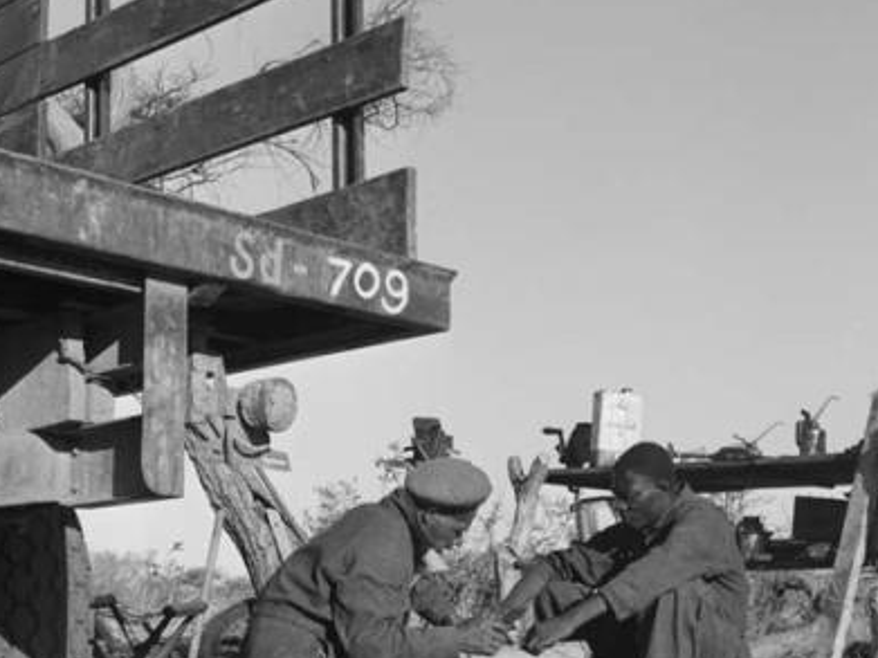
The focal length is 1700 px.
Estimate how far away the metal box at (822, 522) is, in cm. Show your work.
Opposite edges: (792, 518), (844, 518)
Physical size ≈ 27.1 cm
Apparent size = 844 - 792 = 52 px
Distance = focal length * physical size / apparent size = 1700 * 27.1 / 52 = 886.0 cm
